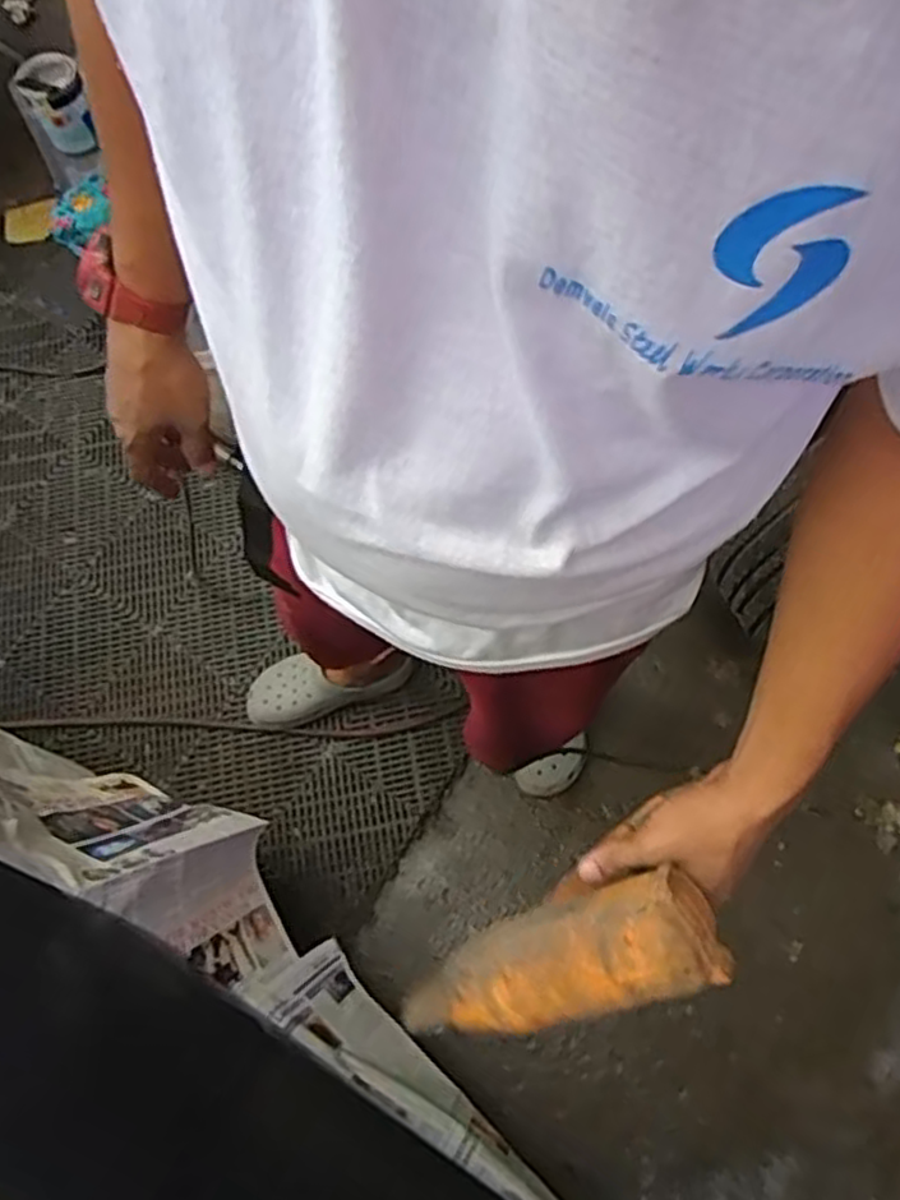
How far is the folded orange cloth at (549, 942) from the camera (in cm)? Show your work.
Edges: (404, 1000), (717, 925)
True size: about 20.8 cm
Size in the image = sqrt((717 - 404)^2 + (1000 - 925)^2) = 322 px
Focal length: about 810 px
Depth = focal length * true size / size in the image = 810 * 20.8 / 322 = 52.3 cm
